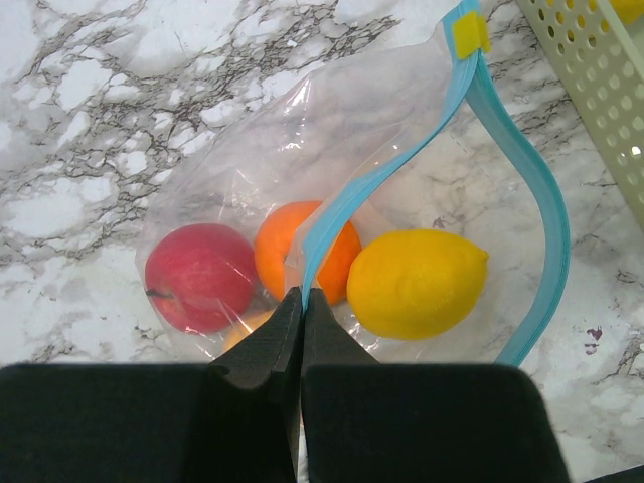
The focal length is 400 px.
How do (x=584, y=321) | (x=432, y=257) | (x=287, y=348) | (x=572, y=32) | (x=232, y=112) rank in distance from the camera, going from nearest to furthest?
(x=287, y=348) < (x=432, y=257) < (x=572, y=32) < (x=584, y=321) < (x=232, y=112)

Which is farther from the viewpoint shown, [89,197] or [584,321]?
[89,197]

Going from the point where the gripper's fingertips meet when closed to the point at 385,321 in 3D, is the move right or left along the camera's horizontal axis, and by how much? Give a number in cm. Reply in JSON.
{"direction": "right", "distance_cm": 4.1}

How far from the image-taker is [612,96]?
0.25 metres

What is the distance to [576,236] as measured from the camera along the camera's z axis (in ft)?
0.95

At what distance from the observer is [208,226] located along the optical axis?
274 millimetres

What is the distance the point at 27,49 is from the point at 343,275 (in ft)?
1.26

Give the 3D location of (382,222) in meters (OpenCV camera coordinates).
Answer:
(0.045, -0.019, 0.312)

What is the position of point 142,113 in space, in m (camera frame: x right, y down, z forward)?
(-0.165, -0.120, 0.352)

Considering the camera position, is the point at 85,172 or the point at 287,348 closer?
the point at 287,348

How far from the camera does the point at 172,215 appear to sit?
340 millimetres

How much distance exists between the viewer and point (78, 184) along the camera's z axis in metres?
0.36

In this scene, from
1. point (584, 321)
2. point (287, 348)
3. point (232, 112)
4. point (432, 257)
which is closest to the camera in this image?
point (287, 348)

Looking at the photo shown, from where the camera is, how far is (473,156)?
0.30 m

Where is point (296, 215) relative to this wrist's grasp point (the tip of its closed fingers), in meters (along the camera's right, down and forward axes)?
(-0.012, -0.039, 0.110)

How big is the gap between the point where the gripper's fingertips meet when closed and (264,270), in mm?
110

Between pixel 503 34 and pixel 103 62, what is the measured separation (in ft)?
1.15

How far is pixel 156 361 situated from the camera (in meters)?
0.33

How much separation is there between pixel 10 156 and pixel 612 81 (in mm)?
494

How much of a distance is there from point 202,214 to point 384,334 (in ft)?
0.62

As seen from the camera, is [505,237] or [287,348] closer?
[287,348]

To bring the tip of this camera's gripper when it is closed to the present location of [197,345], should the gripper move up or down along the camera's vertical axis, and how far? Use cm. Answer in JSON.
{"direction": "down", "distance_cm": 6.4}

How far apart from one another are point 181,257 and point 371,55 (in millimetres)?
221

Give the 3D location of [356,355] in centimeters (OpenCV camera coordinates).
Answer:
(0.7, 2.3, 8.3)

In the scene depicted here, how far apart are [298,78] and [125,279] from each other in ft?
0.75

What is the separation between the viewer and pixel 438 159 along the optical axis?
309mm

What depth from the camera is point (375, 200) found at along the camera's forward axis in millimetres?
314
